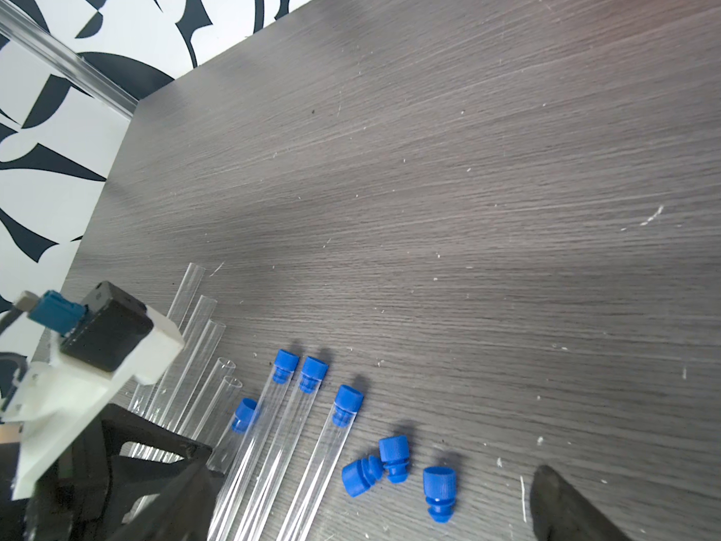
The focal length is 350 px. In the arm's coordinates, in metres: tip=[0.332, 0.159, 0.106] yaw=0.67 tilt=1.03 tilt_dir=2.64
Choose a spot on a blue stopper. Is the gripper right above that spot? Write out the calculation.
Blue stopper: pixel (438, 476)
Where the gripper would land: (489, 471)
Error right in the picture ≈ -0.021 m
Error up in the picture ≈ -0.002 m
Picture right, in the arm's axes = (cos(yaw), sin(yaw)) = (cos(0.67), sin(0.67)) = (0.784, 0.621)
Picture up, in the arm's axes = (-sin(yaw), cos(yaw)) = (-0.621, 0.784)
Move = error right × picture right + error up × picture up = -0.021 × (0.784, 0.621) + (-0.002) × (-0.621, 0.784) = (-0.015, -0.015) m
Target = tip + move = (0.332, 0.159) + (-0.015, -0.015) = (0.317, 0.144) m
Distance to move = √((-0.015)² + (-0.015)²) = 0.021 m
Lined up (within 0.02 m)? 0.021 ≥ 0.02, so no
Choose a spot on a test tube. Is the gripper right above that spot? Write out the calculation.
Test tube: pixel (349, 399)
Where the gripper would land: (489, 471)
Error right in the picture ≈ -0.077 m
Error up in the picture ≈ 0.035 m
Picture right, in the arm's axes = (cos(yaw), sin(yaw)) = (cos(0.67), sin(0.67)) = (0.784, 0.621)
Picture up, in the arm's axes = (-sin(yaw), cos(yaw)) = (-0.621, 0.784)
Move = error right × picture right + error up × picture up = -0.077 × (0.784, 0.621) + 0.035 × (-0.621, 0.784) = (-0.082, -0.020) m
Target = tip + move = (0.332, 0.159) + (-0.082, -0.020) = (0.250, 0.139) m
Distance to move = √((-0.082)² + (-0.020)²) = 0.084 m
Lined up (within 0.02 m)? 0.084 ≥ 0.02, so no
